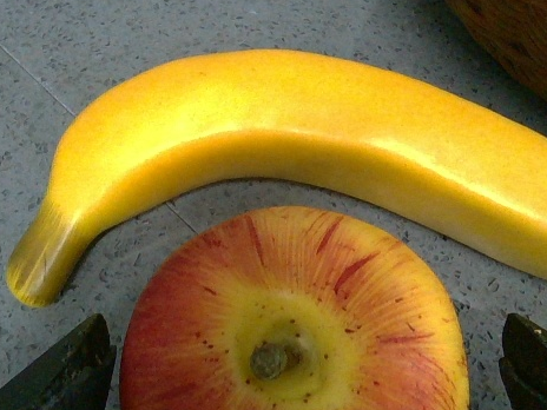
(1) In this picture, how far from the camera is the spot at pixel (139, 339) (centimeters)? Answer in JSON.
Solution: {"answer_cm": 8.4}
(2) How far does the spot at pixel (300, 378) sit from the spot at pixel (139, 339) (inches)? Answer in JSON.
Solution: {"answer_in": 1.2}
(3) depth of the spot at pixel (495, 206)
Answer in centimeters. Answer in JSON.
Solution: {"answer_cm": 13.6}
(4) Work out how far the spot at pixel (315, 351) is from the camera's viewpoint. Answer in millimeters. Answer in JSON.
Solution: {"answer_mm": 85}
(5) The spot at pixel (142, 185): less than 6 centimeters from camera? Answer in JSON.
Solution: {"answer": false}
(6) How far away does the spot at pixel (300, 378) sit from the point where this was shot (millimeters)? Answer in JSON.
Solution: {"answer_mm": 82}
